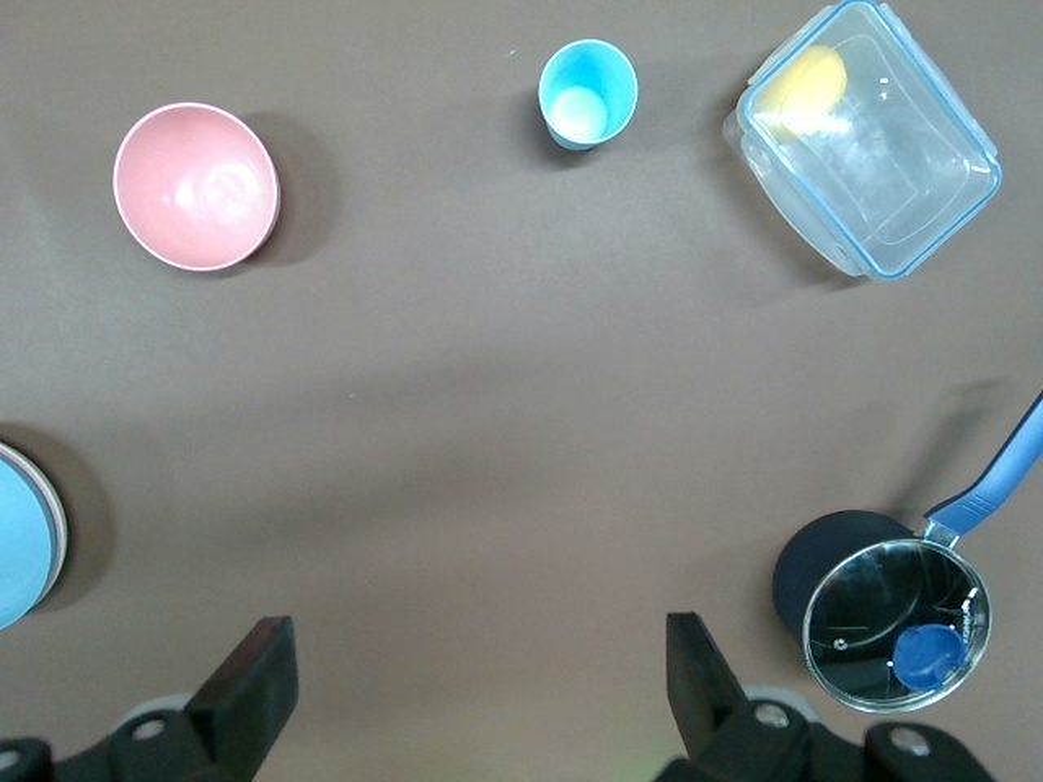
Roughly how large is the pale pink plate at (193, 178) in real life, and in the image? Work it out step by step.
Actual span ≈ 13.8 cm
Edge pixels: (140, 242), (251, 131)
Span in the image = √((251 - 140)² + (242 - 131)²) = 157 px
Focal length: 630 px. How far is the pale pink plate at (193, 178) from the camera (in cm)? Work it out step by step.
Distance from the camera = focal length × actual span / span in the image = 630 × 13.8 / 157 = 55.4 cm
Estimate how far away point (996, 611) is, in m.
0.652
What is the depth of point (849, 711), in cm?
67.4
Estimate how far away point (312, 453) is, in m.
0.619
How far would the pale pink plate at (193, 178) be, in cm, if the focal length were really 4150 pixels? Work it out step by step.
Distance from the camera = focal length × actual span / span in the image = 4150 × 13.8 / 157 = 364.8 cm
